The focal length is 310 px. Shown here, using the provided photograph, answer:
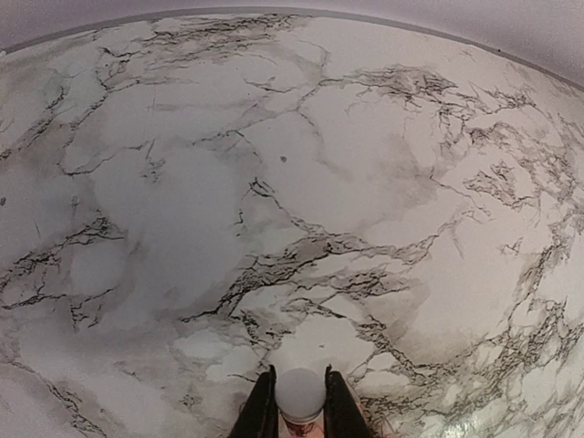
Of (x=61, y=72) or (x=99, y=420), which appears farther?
(x=61, y=72)

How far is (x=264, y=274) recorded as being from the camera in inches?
6.14

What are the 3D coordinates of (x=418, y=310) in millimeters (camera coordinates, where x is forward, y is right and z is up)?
(170, 72, -51)

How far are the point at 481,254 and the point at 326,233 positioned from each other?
0.118m

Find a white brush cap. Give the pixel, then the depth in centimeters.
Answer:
[300, 392], 7.8 centimeters

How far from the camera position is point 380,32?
0.741 ft

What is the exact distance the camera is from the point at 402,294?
17.0 cm

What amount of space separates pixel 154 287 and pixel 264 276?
0.186 feet

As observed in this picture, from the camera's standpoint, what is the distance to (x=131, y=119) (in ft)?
0.522

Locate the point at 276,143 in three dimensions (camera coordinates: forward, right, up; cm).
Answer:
(17.6, -1.3, 4.7)

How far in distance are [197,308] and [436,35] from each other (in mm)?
320

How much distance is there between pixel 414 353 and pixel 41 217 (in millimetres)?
231

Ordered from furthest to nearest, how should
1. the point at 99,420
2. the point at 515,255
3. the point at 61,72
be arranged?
the point at 515,255
the point at 61,72
the point at 99,420

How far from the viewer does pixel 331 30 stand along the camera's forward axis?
0.213 meters

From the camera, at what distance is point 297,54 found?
0.647 ft

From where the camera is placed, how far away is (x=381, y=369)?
15.7cm

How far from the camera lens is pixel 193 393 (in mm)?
133

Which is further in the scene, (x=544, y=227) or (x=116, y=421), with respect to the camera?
(x=544, y=227)
